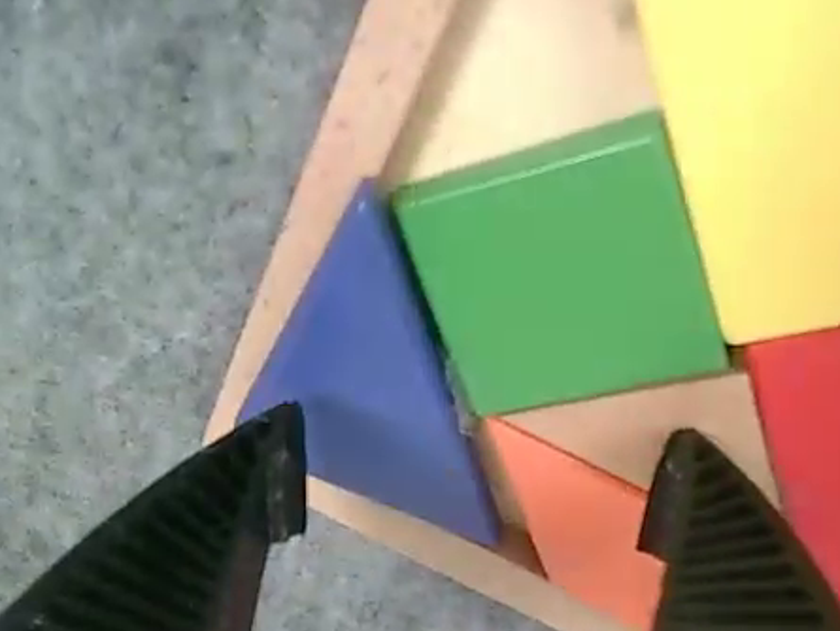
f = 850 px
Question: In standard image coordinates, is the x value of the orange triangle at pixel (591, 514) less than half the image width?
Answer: no

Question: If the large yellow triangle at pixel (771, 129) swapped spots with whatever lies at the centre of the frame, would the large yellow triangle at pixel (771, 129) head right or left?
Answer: left

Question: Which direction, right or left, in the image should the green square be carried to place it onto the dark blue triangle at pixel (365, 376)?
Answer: left

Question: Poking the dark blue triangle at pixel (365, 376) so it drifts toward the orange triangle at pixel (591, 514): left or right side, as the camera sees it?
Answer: left

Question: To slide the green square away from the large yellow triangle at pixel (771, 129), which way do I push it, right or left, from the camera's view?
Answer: left

